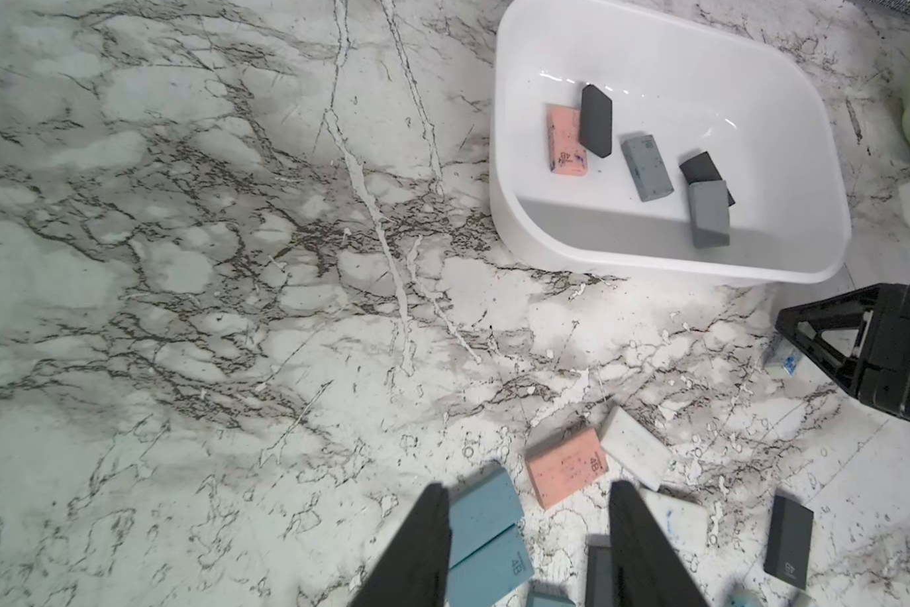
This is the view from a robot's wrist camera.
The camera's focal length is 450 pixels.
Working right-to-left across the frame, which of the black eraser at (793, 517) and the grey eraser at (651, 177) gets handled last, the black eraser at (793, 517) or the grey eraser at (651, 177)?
the grey eraser
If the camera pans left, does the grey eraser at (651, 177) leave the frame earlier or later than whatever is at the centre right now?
earlier
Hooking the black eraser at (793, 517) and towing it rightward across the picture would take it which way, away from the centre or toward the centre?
away from the centre
